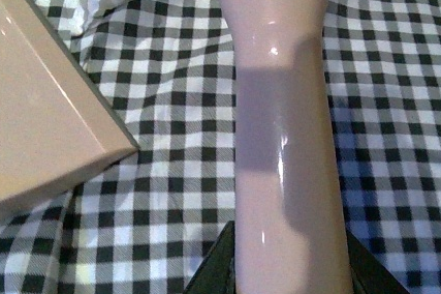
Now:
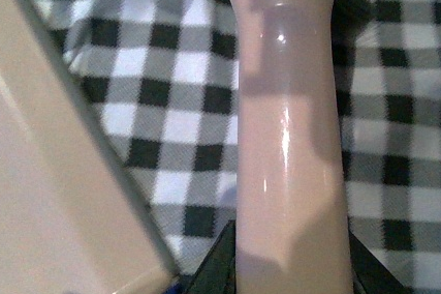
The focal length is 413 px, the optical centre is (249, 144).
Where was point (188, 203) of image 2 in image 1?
[142, 123]
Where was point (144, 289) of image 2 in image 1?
[123, 156]
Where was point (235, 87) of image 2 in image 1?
[163, 73]
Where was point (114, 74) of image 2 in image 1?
[103, 70]
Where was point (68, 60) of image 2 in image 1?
[81, 65]
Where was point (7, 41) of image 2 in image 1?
[51, 59]
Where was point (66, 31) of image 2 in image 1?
[79, 53]
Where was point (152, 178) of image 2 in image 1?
[124, 114]
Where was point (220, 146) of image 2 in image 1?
[156, 98]
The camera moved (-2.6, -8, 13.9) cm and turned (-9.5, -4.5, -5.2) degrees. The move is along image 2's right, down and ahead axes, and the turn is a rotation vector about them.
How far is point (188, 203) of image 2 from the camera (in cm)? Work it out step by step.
Match in image 1: (142, 123)
Lens distortion: small
With the camera's turn undone = (142, 123) rotated by (9.5, 4.5, 5.2) degrees = (179, 46)
Parallax in y = 46 - 203 = -157 px
Pixels from centre = 46 - 144 = -98 px
Depth = (focal length * move down - pixels from centre * move ahead) / parallax = (413 * (-8) - (-98) * 13.9) / (-157) = (-3304 - (-1362.2)) / (-157) = -1941.8 / (-157) = 12.4 cm
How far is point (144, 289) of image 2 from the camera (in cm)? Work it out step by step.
Match in image 1: (123, 156)
Lens distortion: small
With the camera's turn undone = (123, 156) rotated by (9.5, 4.5, 5.2) degrees = (159, 78)
Parallax in y = 78 - 289 = -211 px
Pixels from centre = 78 - 144 = -66 px
Depth = (focal length * move down - pixels from centre * move ahead) / parallax = (413 * (-8) - (-66) * 13.9) / (-211) = (-3304 - (-917.4)) / (-211) = -2386.6 / (-211) = 11.3 cm
